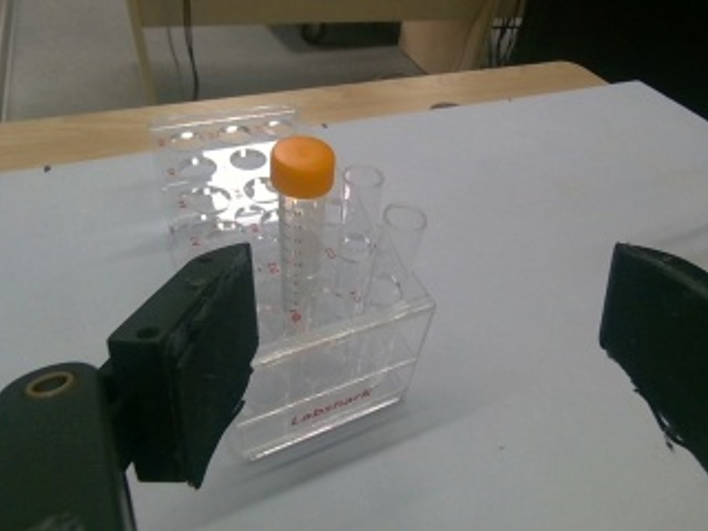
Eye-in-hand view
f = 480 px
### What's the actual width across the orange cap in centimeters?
around 2.0 cm

